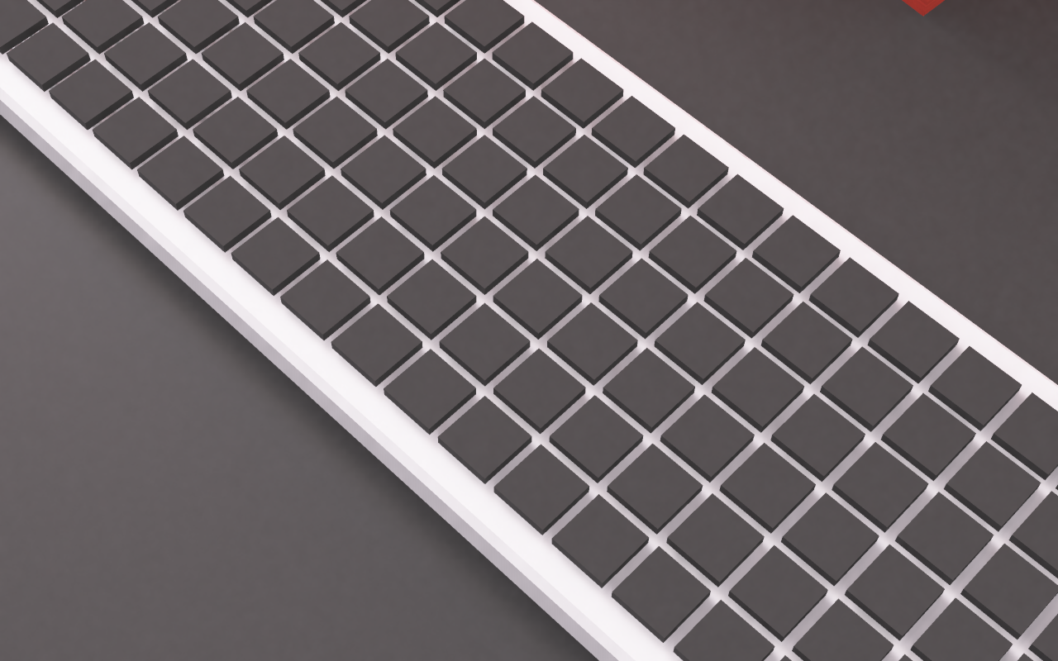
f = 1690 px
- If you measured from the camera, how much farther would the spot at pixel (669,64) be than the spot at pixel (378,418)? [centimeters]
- Approximately 7.9 cm.
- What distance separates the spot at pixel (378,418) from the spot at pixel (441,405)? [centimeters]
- Approximately 1.6 cm.
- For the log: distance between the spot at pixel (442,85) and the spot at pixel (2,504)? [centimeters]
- Approximately 16.1 cm.
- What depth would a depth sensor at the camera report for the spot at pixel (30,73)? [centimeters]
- Approximately 46.3 cm.
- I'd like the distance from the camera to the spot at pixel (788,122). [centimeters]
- Approximately 47.9 cm.
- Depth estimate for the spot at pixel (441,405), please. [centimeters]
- Approximately 41.0 cm.
